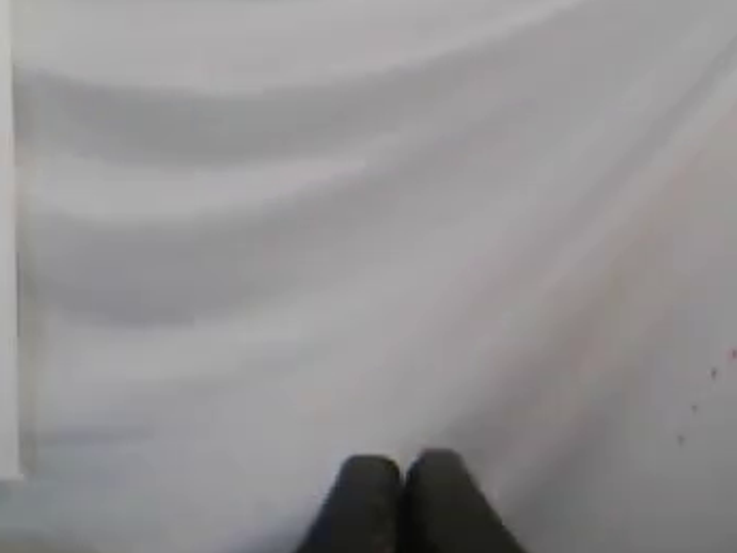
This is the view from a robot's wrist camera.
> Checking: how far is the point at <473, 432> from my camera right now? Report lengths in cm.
89.7
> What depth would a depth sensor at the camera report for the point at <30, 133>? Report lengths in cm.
82.9
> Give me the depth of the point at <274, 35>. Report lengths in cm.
81.8
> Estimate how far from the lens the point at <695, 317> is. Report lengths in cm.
88.8
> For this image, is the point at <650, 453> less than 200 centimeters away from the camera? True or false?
true
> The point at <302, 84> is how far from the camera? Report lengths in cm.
82.5
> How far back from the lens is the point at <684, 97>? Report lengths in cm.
84.5
